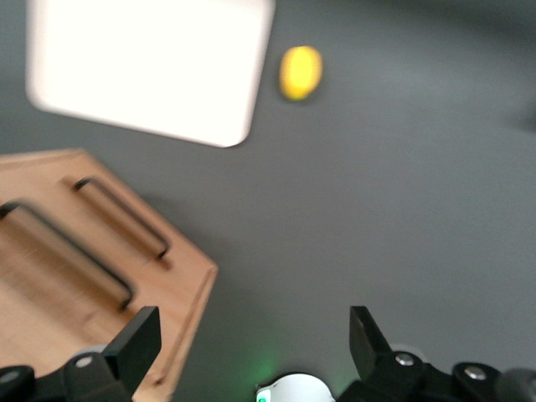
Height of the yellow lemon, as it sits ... 3.4 centimeters
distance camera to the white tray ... 55.6 centimeters
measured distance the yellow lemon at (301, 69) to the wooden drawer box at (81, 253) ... 41.7 centimeters
